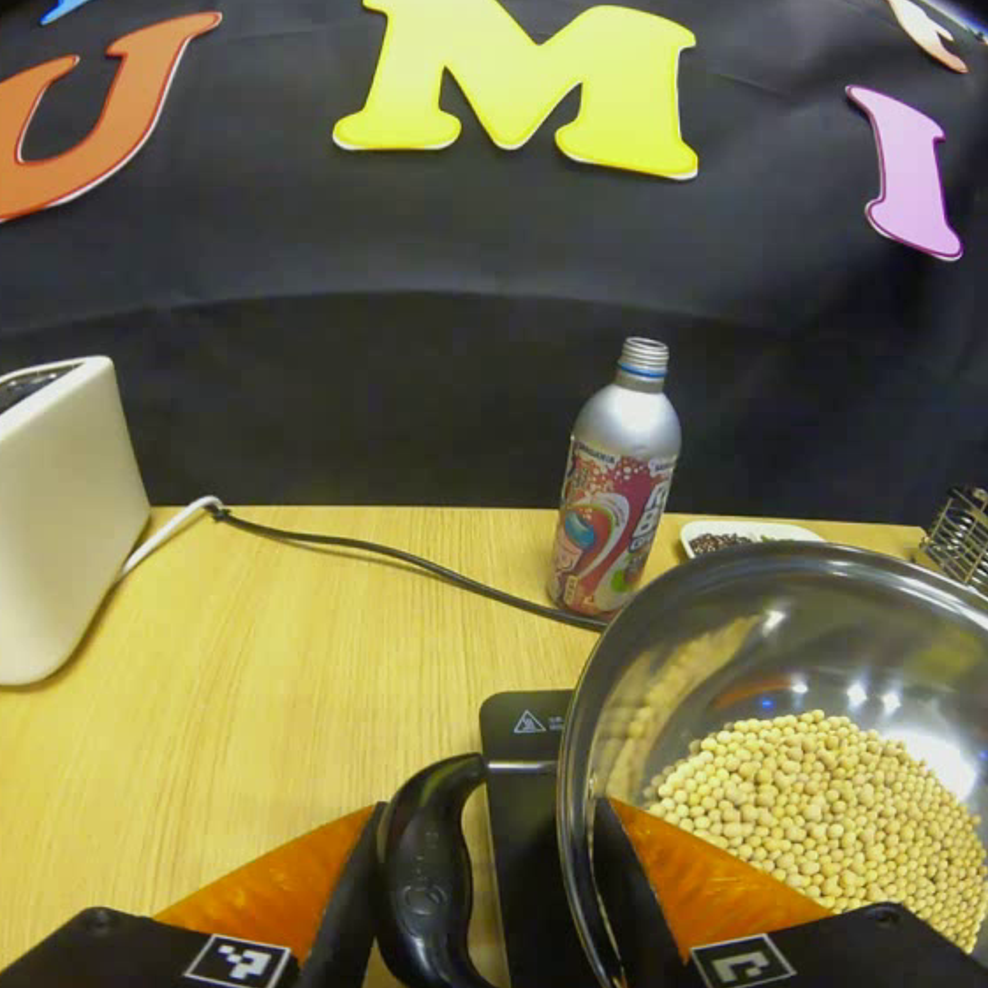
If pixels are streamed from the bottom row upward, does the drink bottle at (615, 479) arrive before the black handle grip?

no

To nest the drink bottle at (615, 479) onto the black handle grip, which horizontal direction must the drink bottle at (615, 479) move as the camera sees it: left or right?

left

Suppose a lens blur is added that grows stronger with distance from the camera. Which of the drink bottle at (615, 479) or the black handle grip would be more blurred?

the drink bottle

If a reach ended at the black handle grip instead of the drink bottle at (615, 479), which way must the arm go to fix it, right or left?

right

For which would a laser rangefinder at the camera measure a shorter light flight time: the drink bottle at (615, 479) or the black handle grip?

the black handle grip

